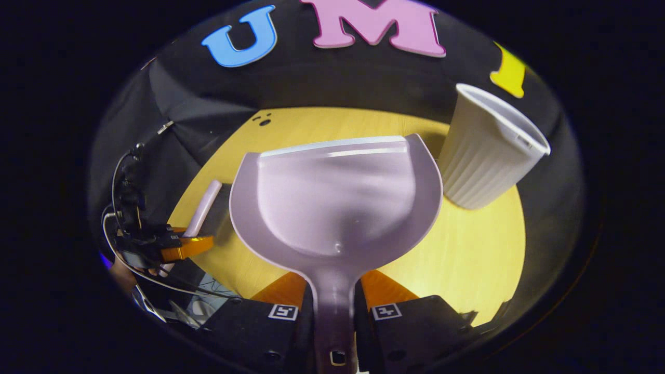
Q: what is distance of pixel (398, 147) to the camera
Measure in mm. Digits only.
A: 169
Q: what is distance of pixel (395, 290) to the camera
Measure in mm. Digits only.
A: 83
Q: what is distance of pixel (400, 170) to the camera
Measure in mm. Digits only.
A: 168
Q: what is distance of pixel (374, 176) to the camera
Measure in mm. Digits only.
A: 173
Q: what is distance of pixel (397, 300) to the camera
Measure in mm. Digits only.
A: 71
